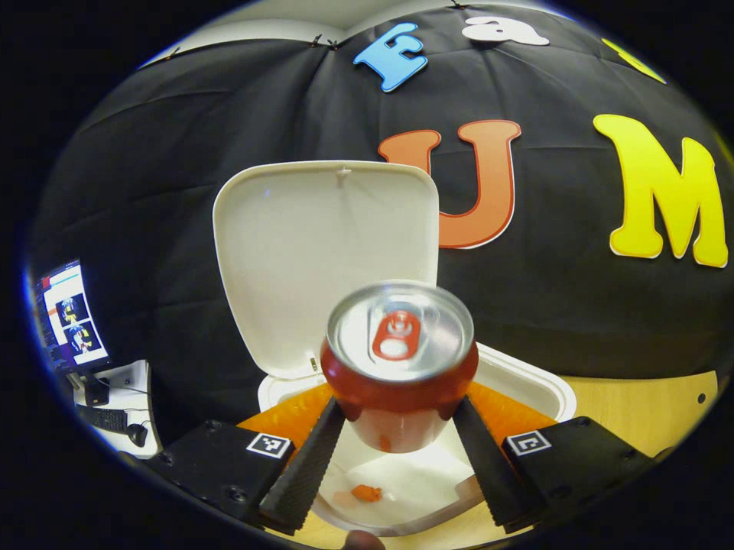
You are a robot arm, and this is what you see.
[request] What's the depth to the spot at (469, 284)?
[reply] 43.4 cm.
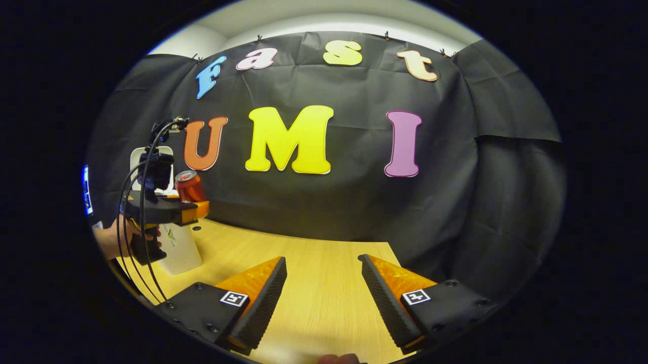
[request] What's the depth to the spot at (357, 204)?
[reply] 65.2 cm.
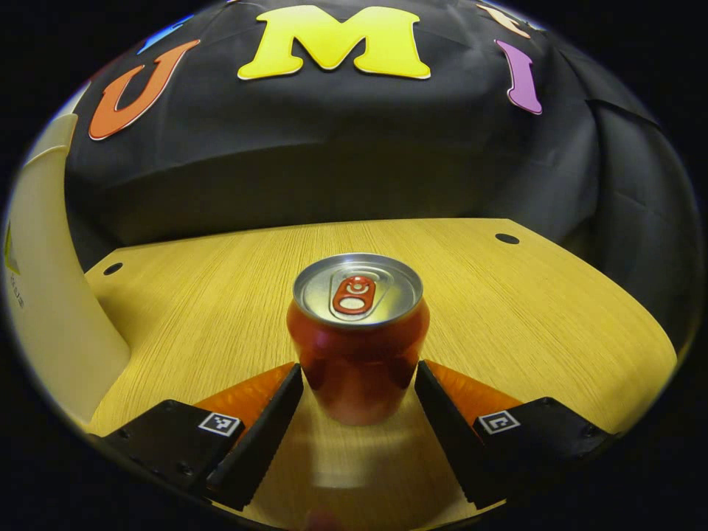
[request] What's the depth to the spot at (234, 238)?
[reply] 42.7 cm.
